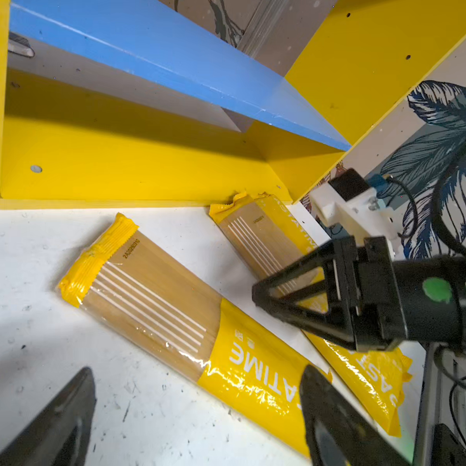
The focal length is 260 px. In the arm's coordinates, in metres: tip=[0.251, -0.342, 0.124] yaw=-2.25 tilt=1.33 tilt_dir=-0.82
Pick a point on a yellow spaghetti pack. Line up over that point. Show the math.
Yellow spaghetti pack: at (126, 282)
Where the gripper would land: (99, 443)
Gap right in the image ≈ -0.011 m, after correcting for the viewing angle (in raw pixels, the point is right of the landing spot)
Gap up in the image ≈ 0.090 m
Image right, in the arm's axes = (cos(yaw), sin(yaw)) = (cos(-2.25), sin(-2.25)) = (-0.628, -0.778)
Image up, in the arm's axes = (-sin(yaw), cos(yaw)) = (0.778, -0.628)
Move = gap right * image right + gap up * image up = -0.011 * (-0.628, -0.778) + 0.090 * (0.778, -0.628) = (0.077, -0.048) m
Goal = tip + move = (0.251, -0.342) + (0.077, -0.048) = (0.328, -0.390) m
Distance to move = sqrt(0.077^2 + (-0.048)^2) = 0.091 m
Lined up before the move (within 0.02 m)? 0.091 >= 0.02, so no
